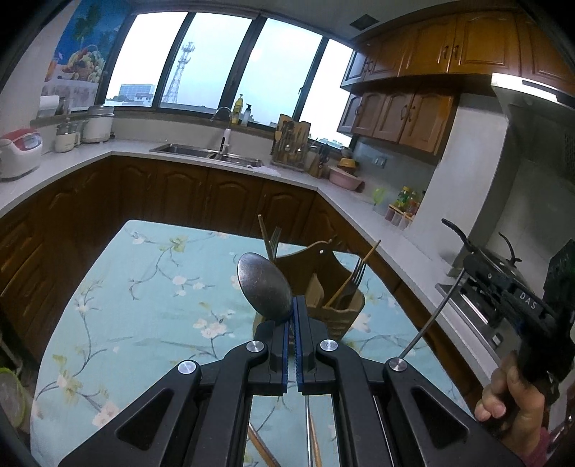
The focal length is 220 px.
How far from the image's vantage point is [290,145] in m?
1.770

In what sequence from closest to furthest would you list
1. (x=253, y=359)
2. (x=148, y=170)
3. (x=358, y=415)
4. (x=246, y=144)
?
1. (x=358, y=415)
2. (x=253, y=359)
3. (x=148, y=170)
4. (x=246, y=144)

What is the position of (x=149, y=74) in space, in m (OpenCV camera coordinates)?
(-1.244, -1.546, 1.322)

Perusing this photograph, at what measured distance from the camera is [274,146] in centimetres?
175.5

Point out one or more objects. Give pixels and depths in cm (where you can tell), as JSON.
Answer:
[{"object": "metal spoon", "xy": [264, 286], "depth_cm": 10.2}, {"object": "wooden caddy", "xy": [323, 284]}]

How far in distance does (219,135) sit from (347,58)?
1.416 m

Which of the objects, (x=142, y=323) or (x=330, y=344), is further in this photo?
(x=142, y=323)

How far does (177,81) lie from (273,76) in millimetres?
849

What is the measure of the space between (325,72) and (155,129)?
1574 mm

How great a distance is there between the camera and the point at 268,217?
4.818ft

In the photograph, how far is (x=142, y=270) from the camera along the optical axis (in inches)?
15.74

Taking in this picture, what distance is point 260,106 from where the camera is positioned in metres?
1.664

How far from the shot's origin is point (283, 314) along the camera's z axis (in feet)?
0.344

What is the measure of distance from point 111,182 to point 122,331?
135.0cm

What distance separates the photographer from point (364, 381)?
0.062 meters

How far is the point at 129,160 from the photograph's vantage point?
1109 mm

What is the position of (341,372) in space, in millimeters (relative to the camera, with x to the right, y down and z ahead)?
(18, 42, 67)

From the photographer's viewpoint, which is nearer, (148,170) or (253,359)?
(253,359)
